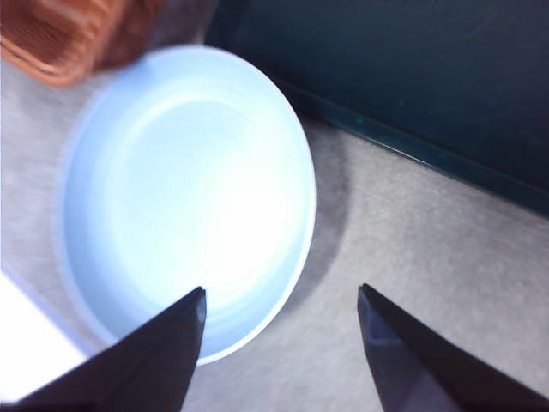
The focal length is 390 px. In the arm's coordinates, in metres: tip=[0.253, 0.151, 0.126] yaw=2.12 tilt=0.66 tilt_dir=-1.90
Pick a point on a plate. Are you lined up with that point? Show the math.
Plate: at (187, 188)
Spot straight below the gripper: (363, 279)
Offset right in the image ≈ -0.123 m
Offset up in the image ≈ 0.058 m
Image right, in the arm's axes = (cos(yaw), sin(yaw)) = (cos(2.12), sin(2.12)) = (-0.522, 0.853)
Image up, in the arm's axes = (-sin(yaw), cos(yaw)) = (-0.853, -0.522)
Move = offset right × image right + offset up × image up = -0.123 × (-0.522, 0.853) + 0.058 × (-0.853, -0.522) = (0.015, -0.135) m
Target = tip + move = (0.253, 0.151) + (0.015, -0.135) = (0.268, 0.016) m
Length of the move = √(0.015² + (-0.135)²) = 0.136 m
Lined up (within 0.02 m)? 0.136 ≥ 0.02, so no
